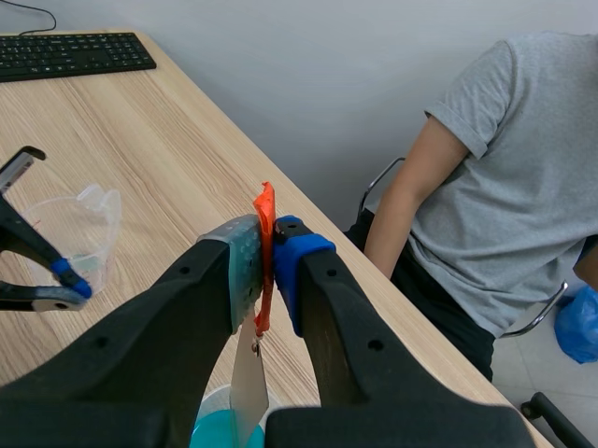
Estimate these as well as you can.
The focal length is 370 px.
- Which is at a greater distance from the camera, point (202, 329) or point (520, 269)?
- It's point (520, 269).
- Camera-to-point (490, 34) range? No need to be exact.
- Depth: 31 in.
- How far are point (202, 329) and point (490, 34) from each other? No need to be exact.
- I'd say 37 in.
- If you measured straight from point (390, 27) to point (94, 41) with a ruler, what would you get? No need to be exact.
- Best guess: 24 in.
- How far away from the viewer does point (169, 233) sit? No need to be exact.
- Estimated at 20 in.
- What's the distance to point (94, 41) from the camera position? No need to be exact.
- Maybe 28 in.
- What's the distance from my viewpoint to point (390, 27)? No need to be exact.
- 31 in, roughly.
